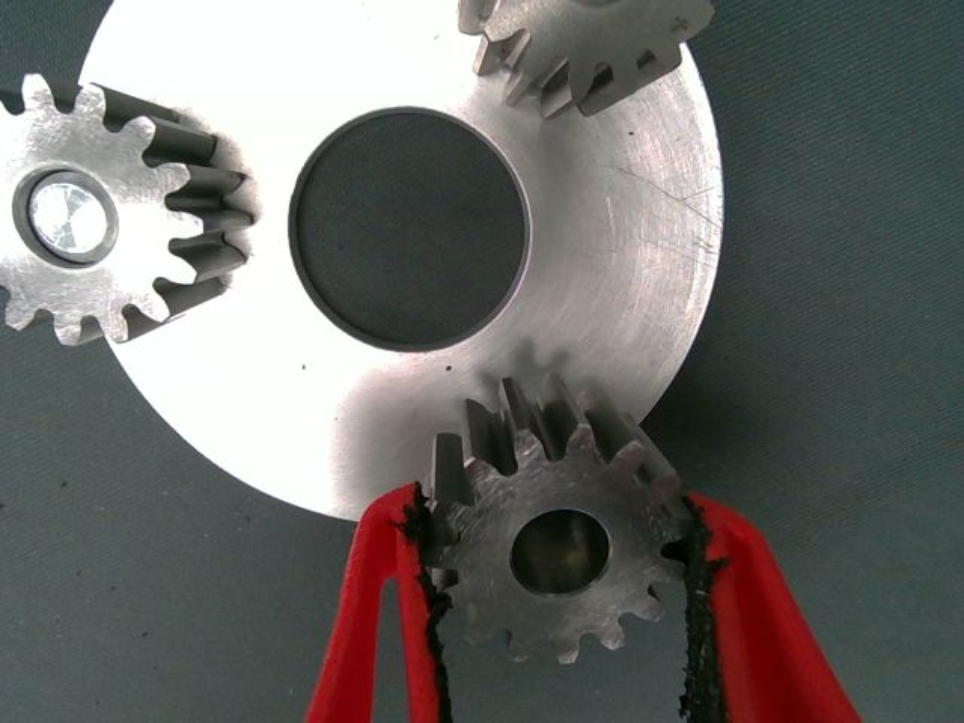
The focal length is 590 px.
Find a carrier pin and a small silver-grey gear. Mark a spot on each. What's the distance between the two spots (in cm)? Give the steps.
Carrier pin: at (68, 216), depth: about 9.1 cm
Small silver-grey gear: at (550, 550), depth: about 9.3 cm
Gap across the image: about 9.2 cm
Depth gap = 9.3 - 9.1 = 0.2 cm
Total distance = sqrt(gap across the image^2 + depth gap^2) = sqrt(9.2^2 + 0.2^2) = 9.2 cm
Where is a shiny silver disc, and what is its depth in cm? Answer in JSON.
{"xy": [633, 288], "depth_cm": 13.0}
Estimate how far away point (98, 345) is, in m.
0.124
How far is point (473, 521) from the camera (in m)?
0.086
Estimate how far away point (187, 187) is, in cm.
9.3
